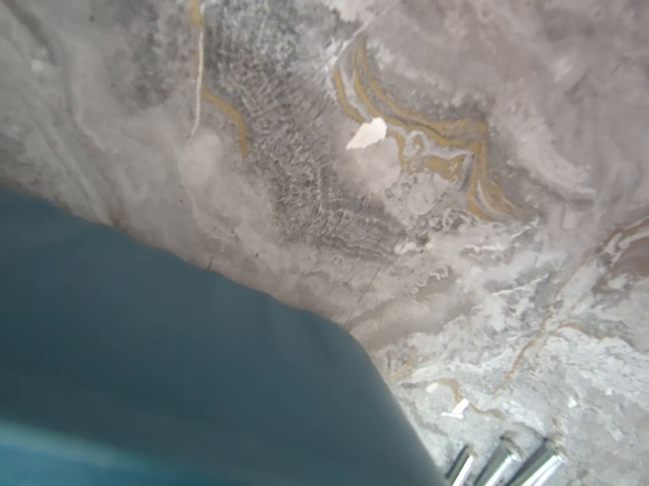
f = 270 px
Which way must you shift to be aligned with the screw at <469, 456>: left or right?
Right.
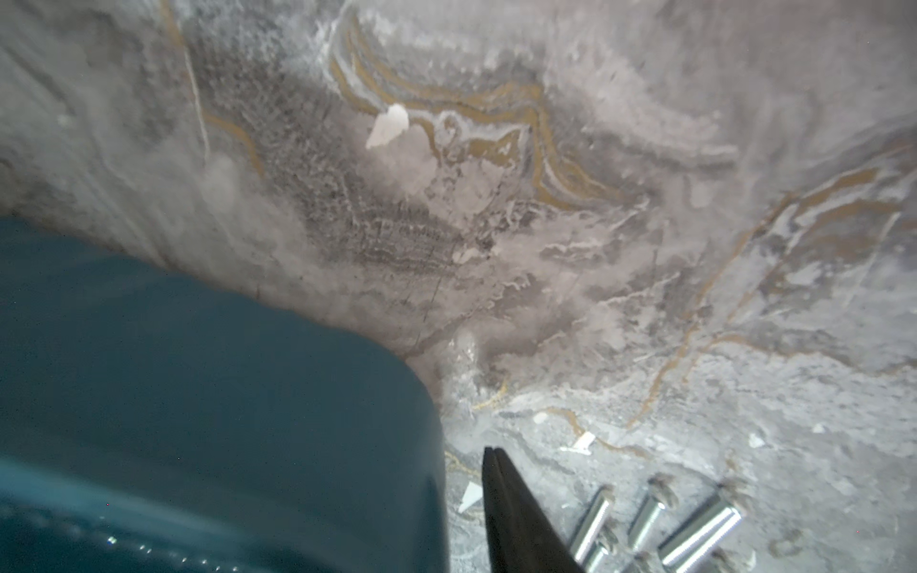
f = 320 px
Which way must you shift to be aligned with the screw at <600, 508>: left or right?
Right.
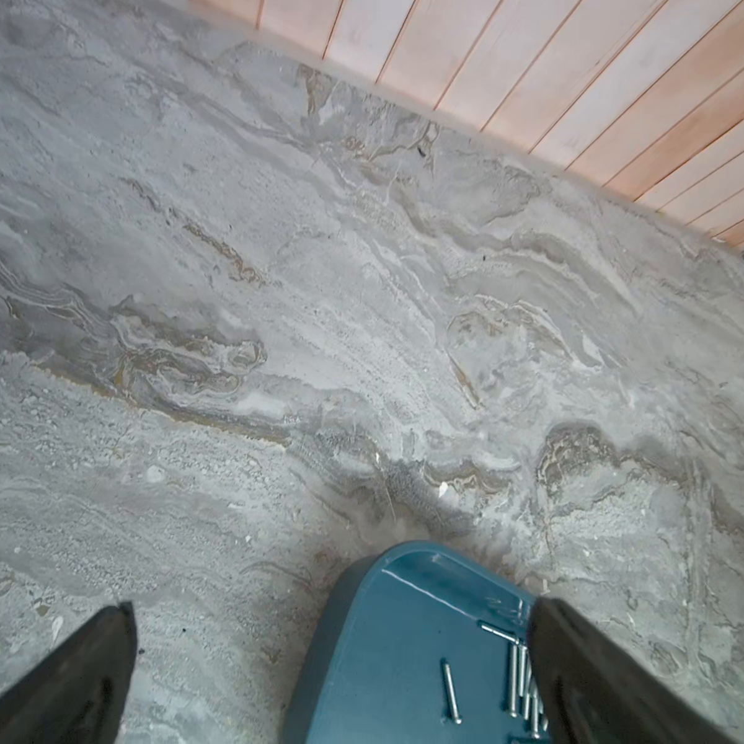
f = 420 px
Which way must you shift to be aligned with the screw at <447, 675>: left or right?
Right.
